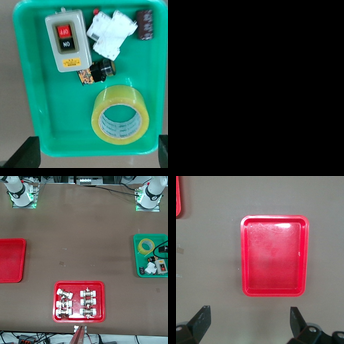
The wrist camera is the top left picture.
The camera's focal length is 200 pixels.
Please report the left/right offset of the tape located at (120,114) from the gripper. Tell me briefly.
Just about 2.7 cm to the right.
How much further along its pointing direction must the tool tip go to reach the level of the tape located at (120,114)? Tell me briefly.
26.4 cm from the fingertips.
